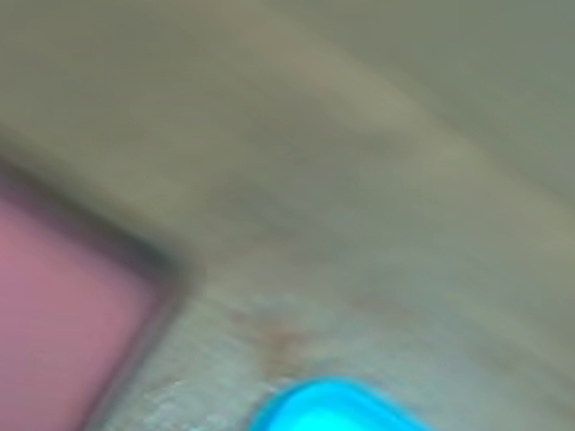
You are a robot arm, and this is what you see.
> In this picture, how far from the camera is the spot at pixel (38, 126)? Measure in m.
About 0.469 metres
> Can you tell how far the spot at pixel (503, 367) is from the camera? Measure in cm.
About 47.5 centimetres
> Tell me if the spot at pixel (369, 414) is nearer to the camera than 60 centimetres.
Yes
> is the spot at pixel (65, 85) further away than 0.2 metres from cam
Yes
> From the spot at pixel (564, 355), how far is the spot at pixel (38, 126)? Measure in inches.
About 17.2 inches
